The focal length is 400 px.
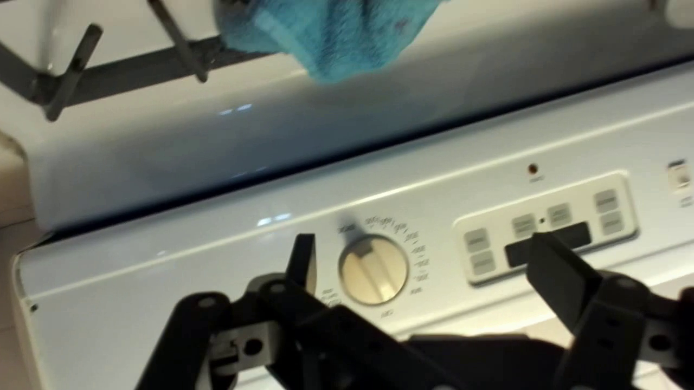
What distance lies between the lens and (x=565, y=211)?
31.0 cm

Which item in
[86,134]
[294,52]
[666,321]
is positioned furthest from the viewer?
[86,134]

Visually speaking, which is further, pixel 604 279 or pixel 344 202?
pixel 344 202

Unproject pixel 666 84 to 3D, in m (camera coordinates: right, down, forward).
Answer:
(0.256, -0.092, 0.322)

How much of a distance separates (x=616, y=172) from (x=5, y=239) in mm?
619

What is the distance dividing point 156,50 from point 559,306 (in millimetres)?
307

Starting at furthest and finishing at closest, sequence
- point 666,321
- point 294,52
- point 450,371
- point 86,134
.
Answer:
point 86,134, point 294,52, point 666,321, point 450,371

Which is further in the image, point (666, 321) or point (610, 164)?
point (610, 164)

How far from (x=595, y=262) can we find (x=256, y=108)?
315mm

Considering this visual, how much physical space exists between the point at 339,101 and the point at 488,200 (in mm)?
165

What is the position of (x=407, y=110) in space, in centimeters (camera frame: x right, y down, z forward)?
(5.4, -8.2, 37.3)

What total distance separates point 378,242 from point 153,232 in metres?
0.17

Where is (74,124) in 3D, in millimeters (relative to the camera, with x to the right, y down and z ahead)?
(-238, -63, 343)

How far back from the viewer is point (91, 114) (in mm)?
336

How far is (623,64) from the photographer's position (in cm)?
37.4

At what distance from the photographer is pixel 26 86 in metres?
0.29

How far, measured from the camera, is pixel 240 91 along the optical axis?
1.168 ft

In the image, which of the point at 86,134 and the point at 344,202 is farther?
the point at 86,134

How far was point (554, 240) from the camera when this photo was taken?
0.14 metres

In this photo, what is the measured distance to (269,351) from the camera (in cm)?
11.6

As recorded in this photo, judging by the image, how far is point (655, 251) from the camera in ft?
1.03

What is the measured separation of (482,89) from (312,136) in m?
0.17

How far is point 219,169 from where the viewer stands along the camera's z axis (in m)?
0.37
